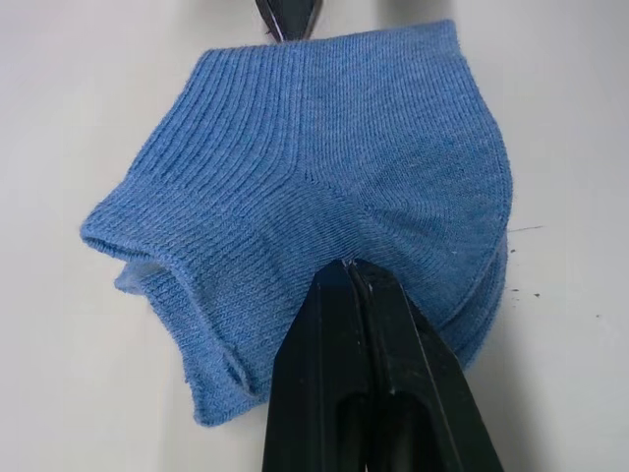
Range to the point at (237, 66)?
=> about 4.7 inches
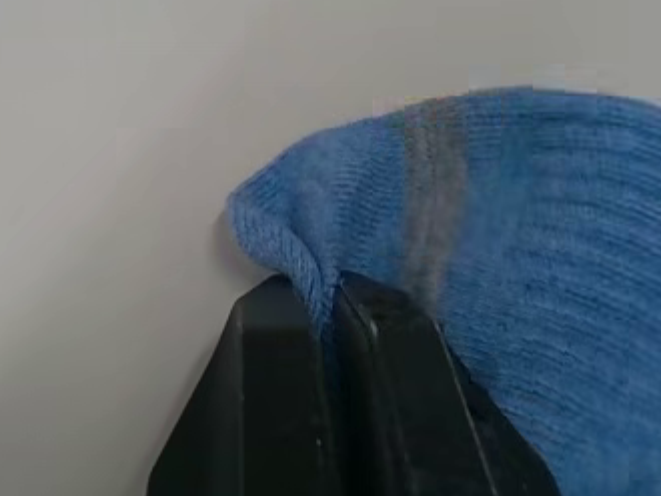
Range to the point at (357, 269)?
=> about 3.9 inches
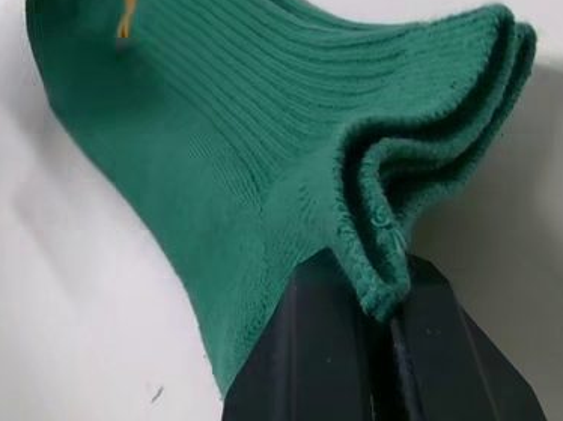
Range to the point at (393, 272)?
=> about 2.9 inches
